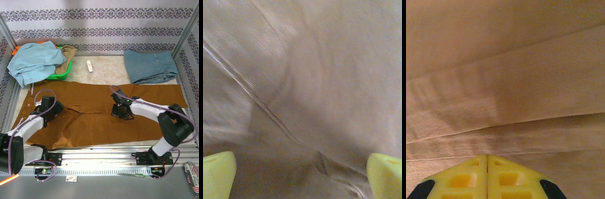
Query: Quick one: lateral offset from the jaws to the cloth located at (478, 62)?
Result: left 0.005 m
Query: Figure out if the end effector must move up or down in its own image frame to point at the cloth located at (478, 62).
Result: up
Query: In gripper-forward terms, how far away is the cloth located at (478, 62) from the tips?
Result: 0.024 m
